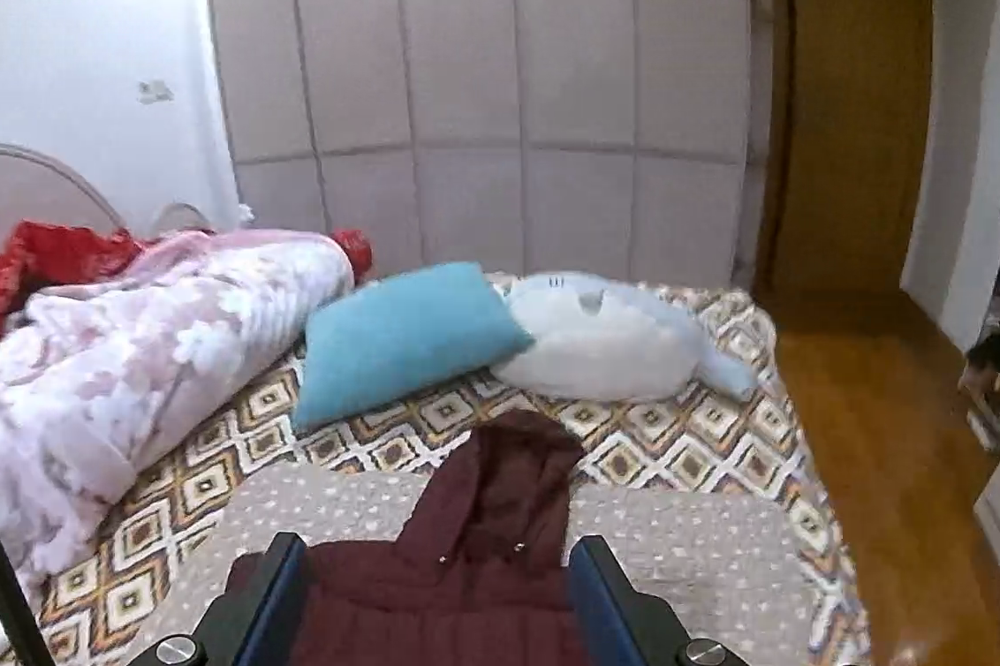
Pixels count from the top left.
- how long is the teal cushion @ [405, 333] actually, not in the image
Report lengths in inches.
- Probably 15.0in.
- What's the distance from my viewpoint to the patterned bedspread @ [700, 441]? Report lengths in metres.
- Depth: 0.834m.
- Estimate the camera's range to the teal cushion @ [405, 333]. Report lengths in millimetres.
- I'd estimate 937mm.
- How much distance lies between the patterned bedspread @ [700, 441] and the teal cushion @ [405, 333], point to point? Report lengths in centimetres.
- 53.8cm or so.
